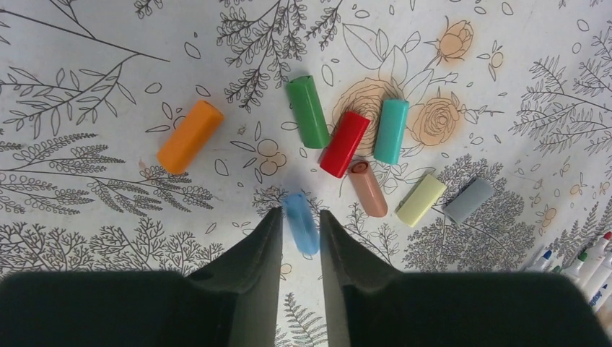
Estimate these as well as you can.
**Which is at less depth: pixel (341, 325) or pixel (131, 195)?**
pixel (341, 325)

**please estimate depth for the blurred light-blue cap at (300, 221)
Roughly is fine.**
0.15 meters

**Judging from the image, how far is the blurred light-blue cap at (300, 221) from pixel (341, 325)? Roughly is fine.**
0.07 meters

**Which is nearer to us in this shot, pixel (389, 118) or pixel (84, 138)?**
pixel (84, 138)

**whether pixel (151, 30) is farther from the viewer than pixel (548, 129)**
no

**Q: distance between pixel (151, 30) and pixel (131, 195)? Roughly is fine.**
0.07 meters

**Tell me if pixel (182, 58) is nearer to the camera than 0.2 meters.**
yes

